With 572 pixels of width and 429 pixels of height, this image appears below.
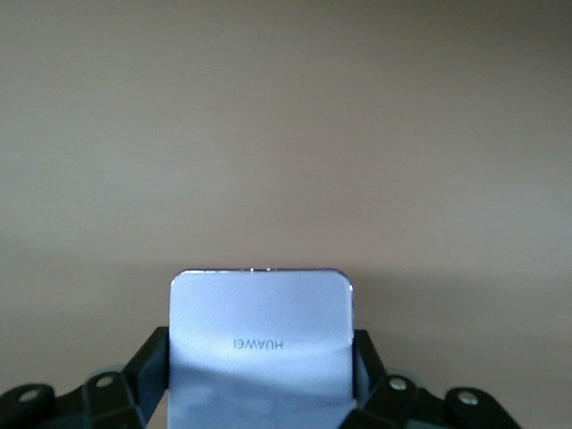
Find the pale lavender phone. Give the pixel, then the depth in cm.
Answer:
[259, 349], 13.8 cm

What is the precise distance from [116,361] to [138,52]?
20.7cm

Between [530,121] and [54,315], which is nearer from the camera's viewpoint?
[54,315]

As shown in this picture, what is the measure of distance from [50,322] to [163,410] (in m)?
0.09

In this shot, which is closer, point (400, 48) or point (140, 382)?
point (140, 382)

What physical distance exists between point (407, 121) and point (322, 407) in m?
0.19

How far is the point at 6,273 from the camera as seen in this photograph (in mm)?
223

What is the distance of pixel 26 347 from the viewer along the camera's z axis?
0.22m

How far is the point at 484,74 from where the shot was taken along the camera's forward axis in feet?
0.81

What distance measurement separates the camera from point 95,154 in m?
0.23

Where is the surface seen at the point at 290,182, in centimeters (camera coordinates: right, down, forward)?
(0.2, -2.3, 23.6)

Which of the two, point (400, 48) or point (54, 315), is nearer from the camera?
point (54, 315)

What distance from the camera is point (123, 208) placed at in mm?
229

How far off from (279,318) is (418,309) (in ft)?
0.45

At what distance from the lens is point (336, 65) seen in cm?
24.2

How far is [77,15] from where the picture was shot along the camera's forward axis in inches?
9.17

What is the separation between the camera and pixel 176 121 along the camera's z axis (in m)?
0.23

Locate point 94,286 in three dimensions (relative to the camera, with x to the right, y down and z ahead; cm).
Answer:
(-12.7, 4.6, 22.5)
